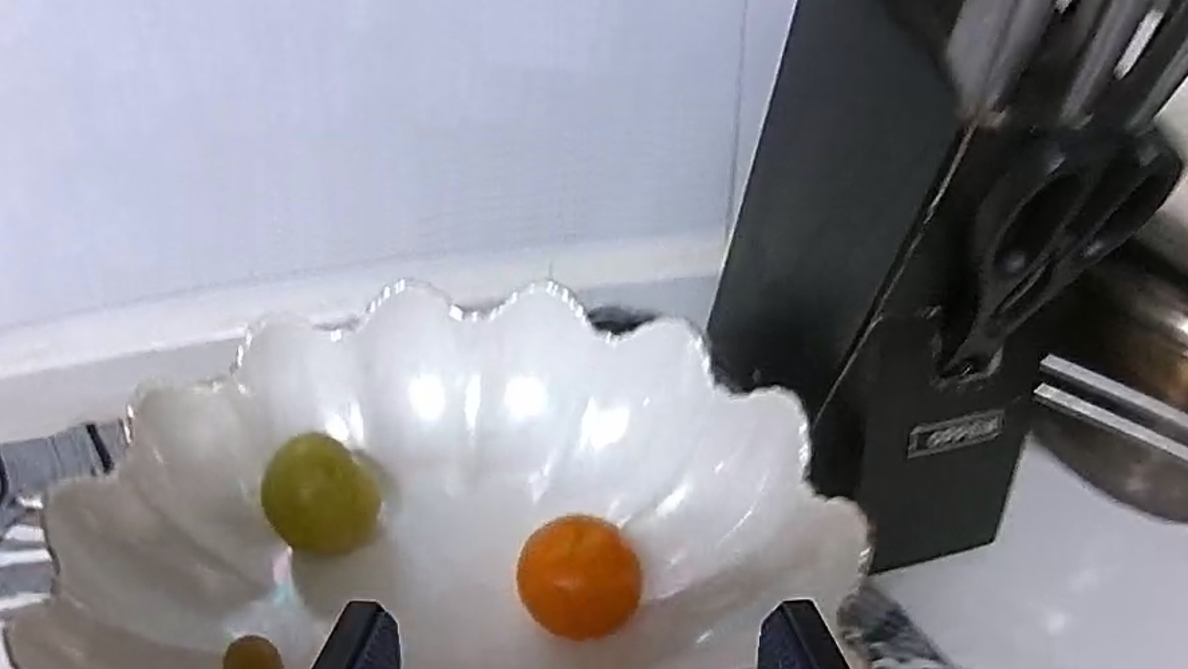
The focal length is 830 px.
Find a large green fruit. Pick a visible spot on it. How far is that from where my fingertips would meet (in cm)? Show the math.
Where the fingertips would meet: pixel (586, 624), depth ≈ 12.9 cm
Large green fruit: pixel (319, 492), depth ≈ 30.0 cm
Forward = object depth - fingertip depth = 30.0 - 12.9 = 17.1 cm
Right of the fingertips ≈ -9.9 cm
Down from the fingertips ≈ 0.0 cm
Total distance = sqrt(forward^2 + right^2 + down^2) = sqrt(17.1^2 + (-9.9)^2 + 0.0^2) = 19.8 cm
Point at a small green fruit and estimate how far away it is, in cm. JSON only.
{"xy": [252, 662], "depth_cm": 26.1}
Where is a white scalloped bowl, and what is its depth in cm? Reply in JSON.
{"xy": [701, 398], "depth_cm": 32.4}
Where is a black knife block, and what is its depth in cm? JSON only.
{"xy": [902, 278], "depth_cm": 23.7}
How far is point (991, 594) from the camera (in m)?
0.31
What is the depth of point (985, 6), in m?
0.17
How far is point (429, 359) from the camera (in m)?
0.36
